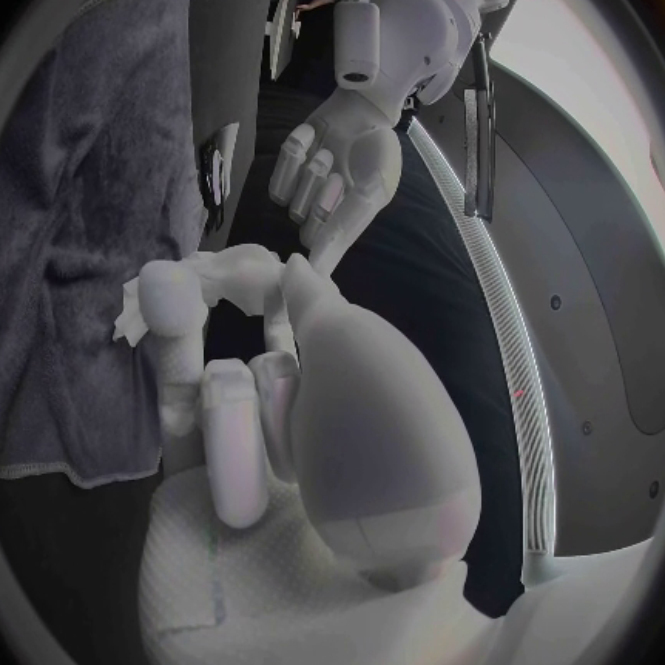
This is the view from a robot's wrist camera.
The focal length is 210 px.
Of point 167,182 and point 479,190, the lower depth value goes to point 167,182.
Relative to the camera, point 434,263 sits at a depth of 1.212 meters.
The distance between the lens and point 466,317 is 1.152 meters.
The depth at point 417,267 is 1.148 meters.
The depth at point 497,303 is 1.194 meters.
